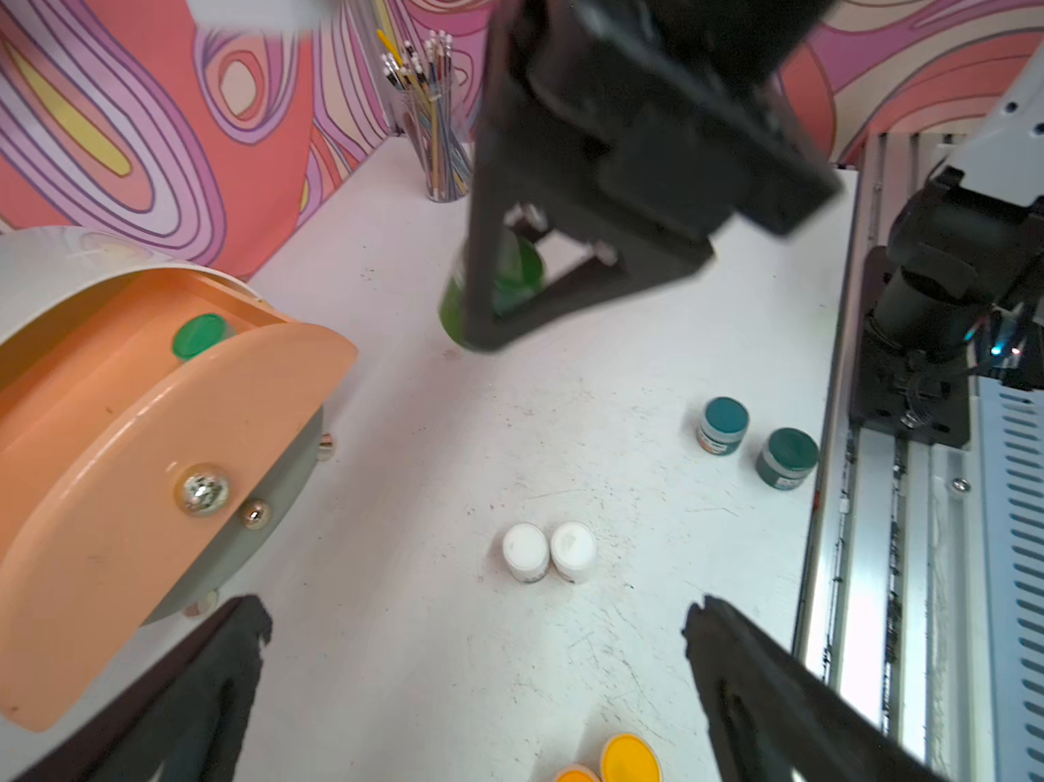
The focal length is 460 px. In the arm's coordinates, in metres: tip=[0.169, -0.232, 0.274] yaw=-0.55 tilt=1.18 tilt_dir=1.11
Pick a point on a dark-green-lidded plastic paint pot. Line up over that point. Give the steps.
Dark-green-lidded plastic paint pot: at (790, 453)
Where the gripper would land: (564, 729)
Offset right in the picture ≈ 0.185 m
Offset up in the picture ≈ 0.146 m
Picture right, in the arm's axes = (cos(yaw), sin(yaw)) = (cos(-0.55), sin(-0.55)) = (0.853, -0.523)
Picture up, in the arm's axes = (-sin(yaw), cos(yaw)) = (0.523, 0.853)
Move = offset right × picture right + offset up × picture up = 0.185 × (0.853, -0.523) + 0.146 × (0.523, 0.853) = (0.234, 0.028) m
Goal = tip + move = (0.169, -0.232) + (0.234, 0.028) = (0.403, -0.204) m
Distance to move = √(0.234² + 0.028²) = 0.236 m
Lined up before the move (within 0.02 m)? 0.236 ≥ 0.02, so no
